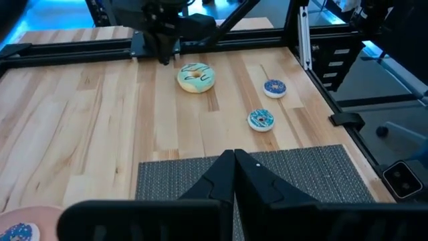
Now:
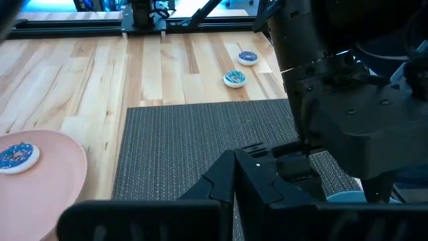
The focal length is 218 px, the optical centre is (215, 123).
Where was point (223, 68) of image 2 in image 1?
[246, 103]
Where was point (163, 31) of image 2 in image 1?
[177, 53]
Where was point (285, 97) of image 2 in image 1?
[322, 144]
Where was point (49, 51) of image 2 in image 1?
[54, 82]
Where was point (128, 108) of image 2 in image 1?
[140, 163]
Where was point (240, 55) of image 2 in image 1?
[266, 86]
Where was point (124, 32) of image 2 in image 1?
[133, 56]
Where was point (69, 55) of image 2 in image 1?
[75, 88]
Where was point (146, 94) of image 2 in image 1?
[160, 142]
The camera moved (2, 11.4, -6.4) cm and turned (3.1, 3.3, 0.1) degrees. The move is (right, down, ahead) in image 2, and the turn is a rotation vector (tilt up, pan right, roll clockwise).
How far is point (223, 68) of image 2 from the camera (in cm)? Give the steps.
Match in image 1: (246, 103)
Lens distortion: small
Corrected for the turn = (246, 103) rotated by (-3.1, -3.3, -0.1) degrees = (233, 115)
Parallax in y = 115 - 68 = 47 px
Pixels from centre = 115 - 123 = -8 px
Depth = (focal length * move down - pixels from centre * move ahead) / parallax = (218 * 11.4 - (-8) * (-6.4)) / 47 = (2485.2 - 51.2) / 47 = 2434 / 47 = 51.8 cm
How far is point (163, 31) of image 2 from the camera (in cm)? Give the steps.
Match in image 1: (177, 53)
Lens distortion: small
Corrected for the turn = (177, 53) rotated by (-3.1, -3.3, -0.1) degrees = (165, 65)
Parallax in y = 65 - 31 = 34 px
Pixels from centre = 65 - 123 = -58 px
Depth = (focal length * move down - pixels from centre * move ahead) / parallax = (218 * 11.4 - (-58) * (-6.4)) / 34 = (2485.2 - 371.2) / 34 = 2114 / 34 = 62.2 cm
